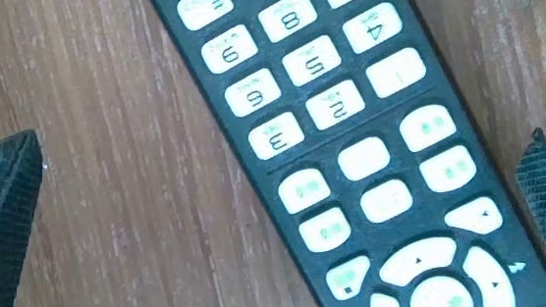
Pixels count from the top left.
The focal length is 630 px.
Question: How far away does point (353, 109) sit from the point where this was shot?
Answer: 5.4 inches

Question: what's the real distance point (489, 39) to point (186, 26)
Answer: 2.8 inches

Question: depth from camera for point (186, 26)
Answer: 5.4 inches

